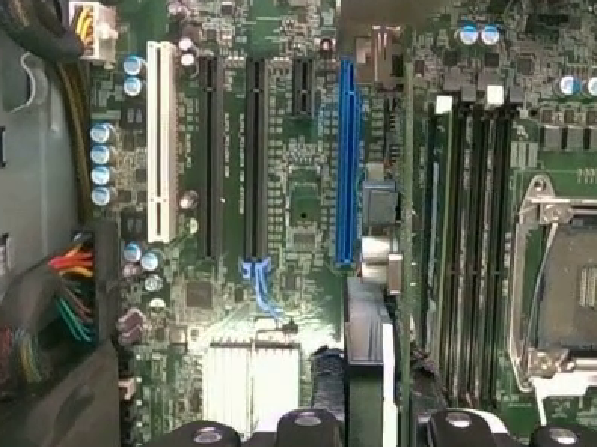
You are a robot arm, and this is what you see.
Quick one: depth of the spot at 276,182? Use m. I'd estimate 0.268m.
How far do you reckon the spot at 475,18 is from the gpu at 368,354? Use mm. Close to 180mm.
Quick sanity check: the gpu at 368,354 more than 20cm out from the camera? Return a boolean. false
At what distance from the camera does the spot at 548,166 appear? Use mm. It's 260mm away.
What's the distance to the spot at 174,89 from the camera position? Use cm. Close to 26.0cm.
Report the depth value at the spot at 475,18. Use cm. I'd say 25.3cm.
